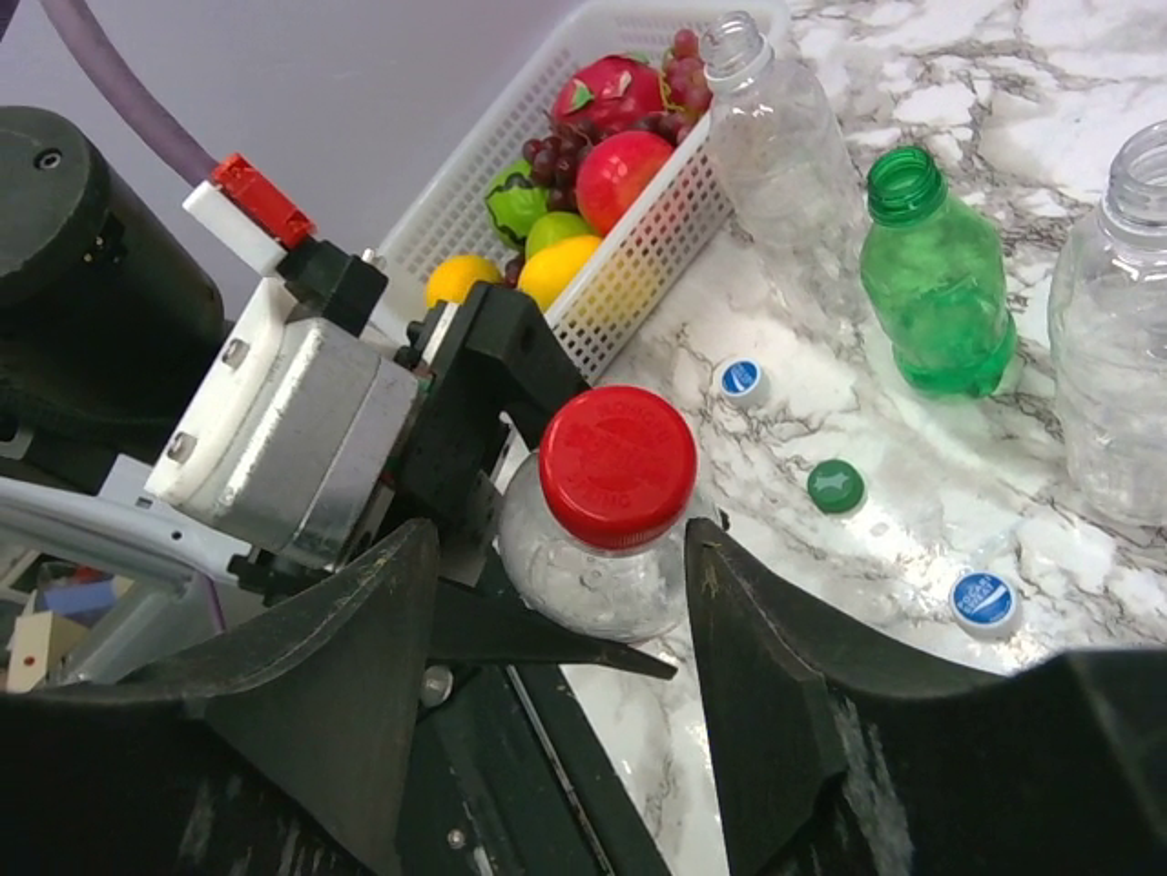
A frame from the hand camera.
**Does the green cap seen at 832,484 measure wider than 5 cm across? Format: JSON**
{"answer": false}

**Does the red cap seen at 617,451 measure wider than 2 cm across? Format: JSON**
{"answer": true}

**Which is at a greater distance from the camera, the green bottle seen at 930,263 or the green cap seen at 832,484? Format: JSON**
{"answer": "green cap"}

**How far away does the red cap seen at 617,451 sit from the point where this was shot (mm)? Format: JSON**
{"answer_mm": 141}

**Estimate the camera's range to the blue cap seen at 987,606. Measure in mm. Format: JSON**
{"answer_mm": 334}

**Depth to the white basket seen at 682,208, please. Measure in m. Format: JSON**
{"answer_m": 0.511}

